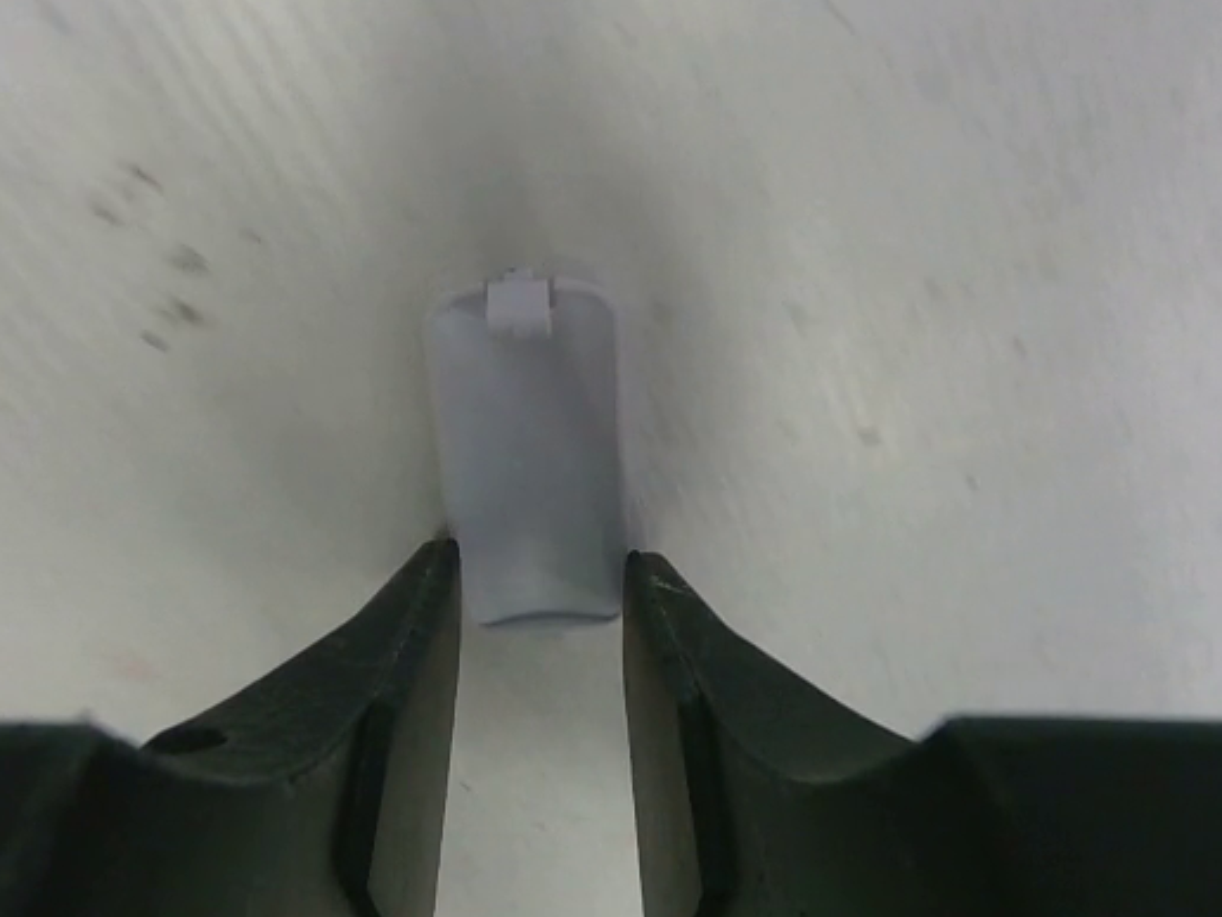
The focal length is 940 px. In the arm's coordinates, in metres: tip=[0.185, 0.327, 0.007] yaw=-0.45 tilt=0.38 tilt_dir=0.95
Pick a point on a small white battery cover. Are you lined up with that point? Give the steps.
Small white battery cover: at (524, 441)
Going straight down, the gripper lands at: (539, 561)
Error right in the picture ~ -0.003 m
Error up in the picture ~ 0.022 m
Picture right, in the arm's axes = (cos(yaw), sin(yaw)) = (cos(-0.45), sin(-0.45)) = (0.900, -0.435)
Picture up, in the arm's axes = (-sin(yaw), cos(yaw)) = (0.435, 0.900)
Move = error right * picture right + error up * picture up = -0.003 * (0.900, -0.435) + 0.022 * (0.435, 0.900) = (0.007, 0.021) m
Target = tip + move = (0.185, 0.327) + (0.007, 0.021) = (0.192, 0.348) m
Distance to move = sqrt(0.007**2 + 0.021**2) = 0.022 m
Lined up (within 0.02 m)? 0.022 >= 0.02, so no
